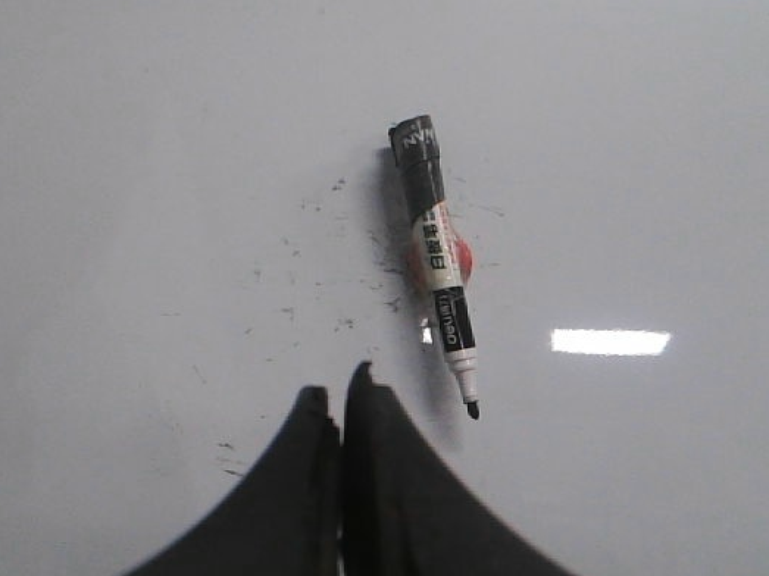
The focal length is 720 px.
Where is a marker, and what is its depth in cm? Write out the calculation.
Position in the image: (415, 144)
Edges: (409, 120), (477, 418)
Apparent size = √((477 - 409)² + (418 - 120)²) = 306 px
Physical size ≈ 13.7 cm
Distance from the camera = focal length × physical size / apparent size = 720 × 13.7 / 306 = 32.2 cm
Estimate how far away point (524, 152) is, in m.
0.35
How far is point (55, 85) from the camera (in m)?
0.36
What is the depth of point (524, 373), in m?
0.34
